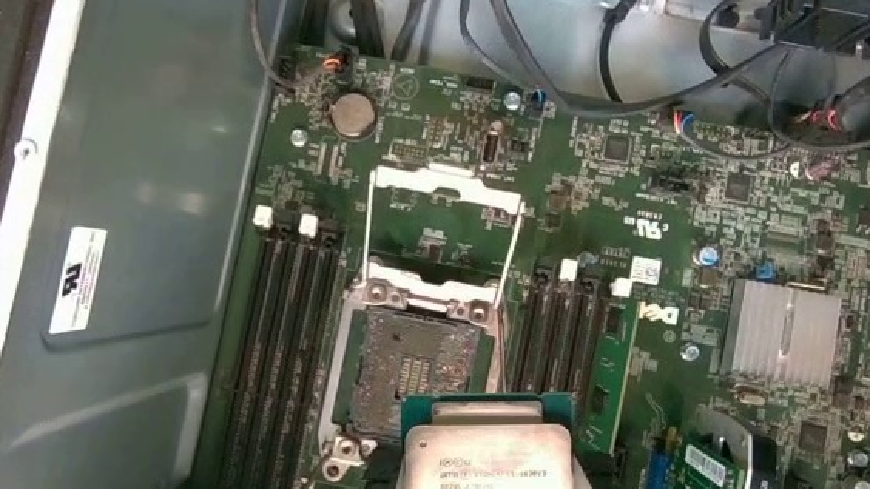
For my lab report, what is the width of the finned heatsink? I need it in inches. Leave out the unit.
1.8
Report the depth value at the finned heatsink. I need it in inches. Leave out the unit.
10.5
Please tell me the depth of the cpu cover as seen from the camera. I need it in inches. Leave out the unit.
11.1
